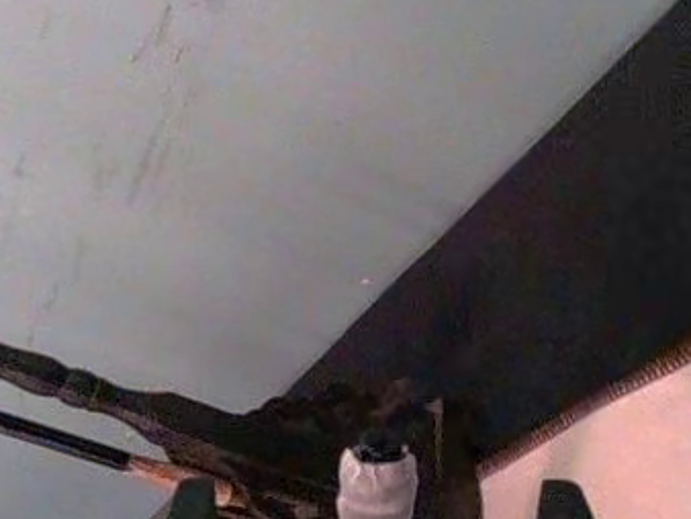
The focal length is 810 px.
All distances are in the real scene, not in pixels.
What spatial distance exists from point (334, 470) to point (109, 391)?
85 mm

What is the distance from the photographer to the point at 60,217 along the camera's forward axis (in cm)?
46.6

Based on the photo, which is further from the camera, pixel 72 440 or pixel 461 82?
pixel 461 82

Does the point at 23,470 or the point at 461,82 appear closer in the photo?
the point at 461,82

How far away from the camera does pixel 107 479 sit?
2.469 feet

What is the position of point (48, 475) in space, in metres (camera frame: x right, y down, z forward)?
(-0.279, 0.202, 0.753)

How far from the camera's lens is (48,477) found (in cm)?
75.7

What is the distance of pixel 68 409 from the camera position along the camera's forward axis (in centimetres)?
64.5

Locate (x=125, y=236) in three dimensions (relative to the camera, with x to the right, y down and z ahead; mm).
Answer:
(-130, -14, 476)

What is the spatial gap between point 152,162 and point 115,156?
2.0cm

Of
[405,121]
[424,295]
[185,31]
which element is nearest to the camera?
[185,31]

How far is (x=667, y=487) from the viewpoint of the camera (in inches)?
9.38

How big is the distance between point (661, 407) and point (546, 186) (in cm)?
13.8

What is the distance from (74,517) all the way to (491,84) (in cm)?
67.2

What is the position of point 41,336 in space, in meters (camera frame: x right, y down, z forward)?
(-0.214, 0.054, 0.566)

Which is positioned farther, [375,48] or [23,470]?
[23,470]

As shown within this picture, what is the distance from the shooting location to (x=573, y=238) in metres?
0.33

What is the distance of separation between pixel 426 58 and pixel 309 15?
0.184 feet

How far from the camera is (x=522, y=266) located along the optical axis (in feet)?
1.18

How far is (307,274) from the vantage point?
19.38 inches

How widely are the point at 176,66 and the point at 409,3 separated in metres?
0.11

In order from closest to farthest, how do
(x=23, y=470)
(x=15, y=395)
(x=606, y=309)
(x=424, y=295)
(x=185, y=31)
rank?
1. (x=606, y=309)
2. (x=185, y=31)
3. (x=424, y=295)
4. (x=15, y=395)
5. (x=23, y=470)

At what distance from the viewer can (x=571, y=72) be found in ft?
1.19
